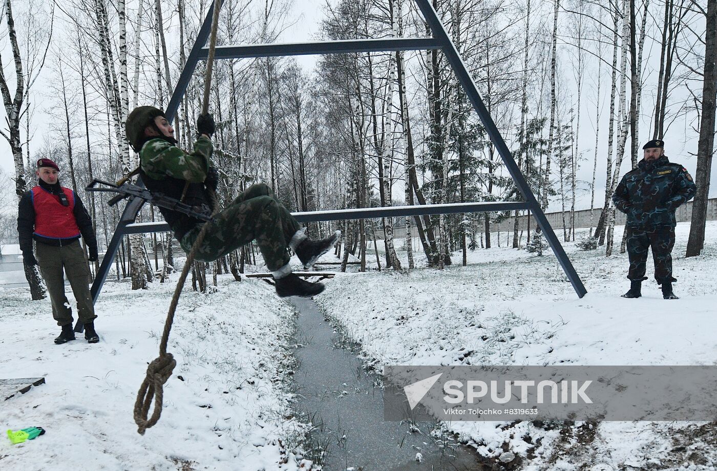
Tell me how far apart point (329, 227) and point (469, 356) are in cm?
3509

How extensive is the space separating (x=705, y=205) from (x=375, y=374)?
10.9 metres

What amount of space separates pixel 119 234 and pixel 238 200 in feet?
6.95

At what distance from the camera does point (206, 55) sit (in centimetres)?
398

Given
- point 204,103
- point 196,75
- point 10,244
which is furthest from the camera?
point 10,244

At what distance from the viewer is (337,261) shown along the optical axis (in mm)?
26469

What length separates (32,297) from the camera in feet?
37.6

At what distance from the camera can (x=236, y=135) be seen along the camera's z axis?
1755 cm

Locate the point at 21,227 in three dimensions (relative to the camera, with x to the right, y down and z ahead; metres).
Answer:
(-3.63, -0.09, 4.02)

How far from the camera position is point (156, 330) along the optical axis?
5133 mm

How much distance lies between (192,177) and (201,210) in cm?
25

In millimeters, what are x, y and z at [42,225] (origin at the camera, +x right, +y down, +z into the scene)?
(-3469, -115, 4094)

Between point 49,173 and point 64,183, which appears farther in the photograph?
point 64,183

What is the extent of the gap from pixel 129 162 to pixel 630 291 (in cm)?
1277

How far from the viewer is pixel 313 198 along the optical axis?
31.0m

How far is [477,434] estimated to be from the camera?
3.74 meters

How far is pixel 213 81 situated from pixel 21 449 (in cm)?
1655

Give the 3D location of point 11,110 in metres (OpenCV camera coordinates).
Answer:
(-9.96, -3.58, 10.71)

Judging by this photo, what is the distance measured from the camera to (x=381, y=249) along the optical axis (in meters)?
40.7

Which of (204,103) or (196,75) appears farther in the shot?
(196,75)

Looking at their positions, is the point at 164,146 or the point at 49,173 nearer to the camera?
the point at 164,146

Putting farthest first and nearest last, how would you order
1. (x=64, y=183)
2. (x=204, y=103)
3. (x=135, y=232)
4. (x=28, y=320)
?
(x=64, y=183), (x=28, y=320), (x=135, y=232), (x=204, y=103)

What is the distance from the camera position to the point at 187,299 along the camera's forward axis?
26.5ft
